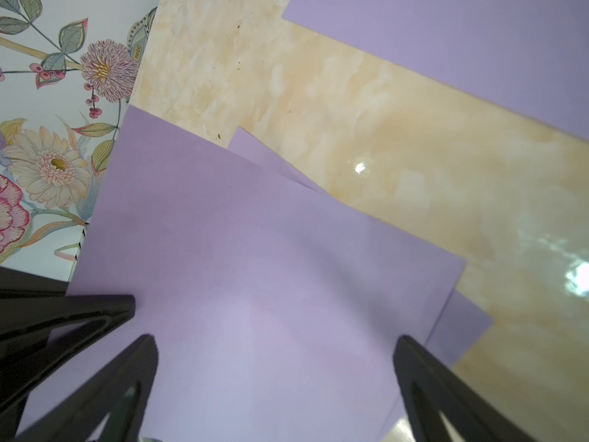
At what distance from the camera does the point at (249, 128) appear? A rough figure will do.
Approximately 202 mm.
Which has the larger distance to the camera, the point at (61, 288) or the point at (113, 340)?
The point at (113, 340).
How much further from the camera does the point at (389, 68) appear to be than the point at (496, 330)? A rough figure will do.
Approximately 36 mm.
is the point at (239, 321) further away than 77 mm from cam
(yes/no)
Yes.
